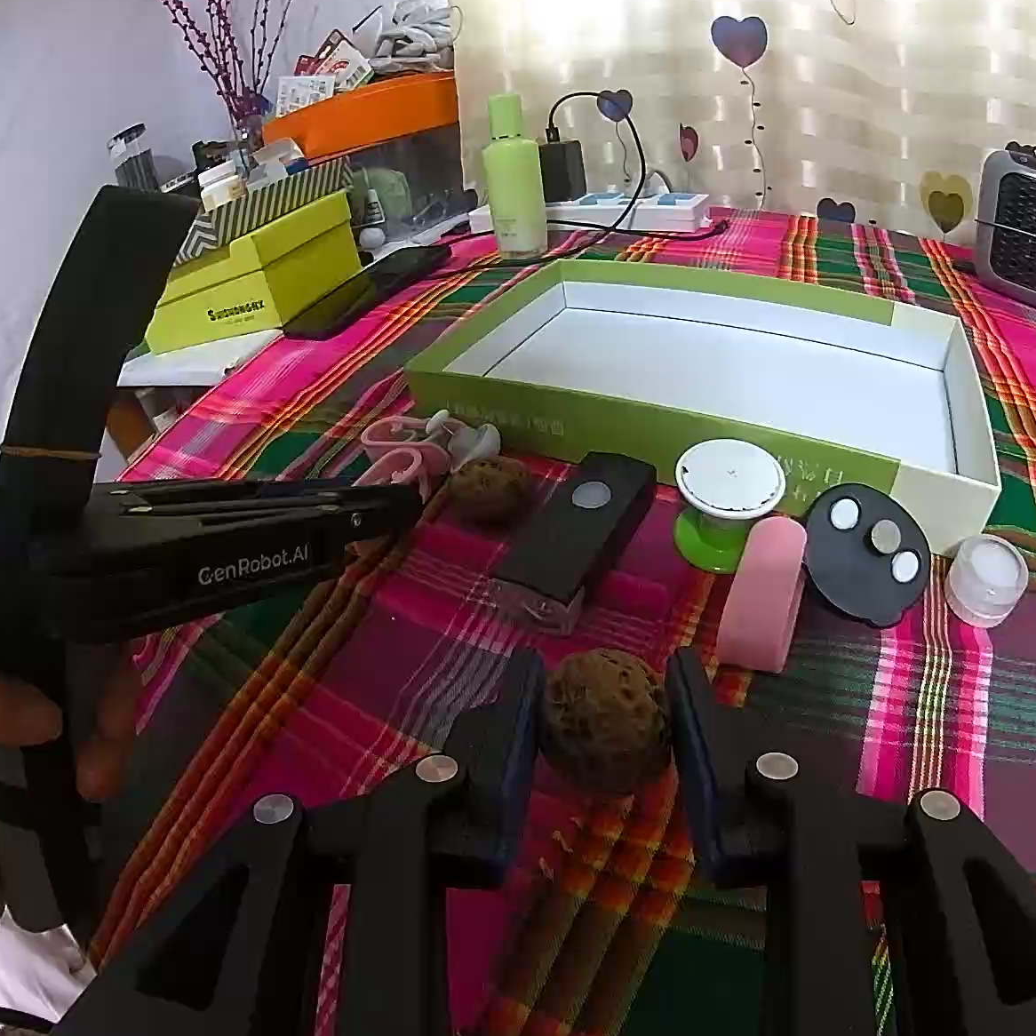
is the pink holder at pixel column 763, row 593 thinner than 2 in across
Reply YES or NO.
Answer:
YES.
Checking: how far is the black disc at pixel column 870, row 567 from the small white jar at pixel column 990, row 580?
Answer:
~1.6 in.
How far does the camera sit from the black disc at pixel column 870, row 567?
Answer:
~6.1 in.
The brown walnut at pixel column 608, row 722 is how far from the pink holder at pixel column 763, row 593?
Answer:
~2.6 in.
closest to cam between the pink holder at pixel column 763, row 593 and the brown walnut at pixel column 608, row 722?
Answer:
The brown walnut.
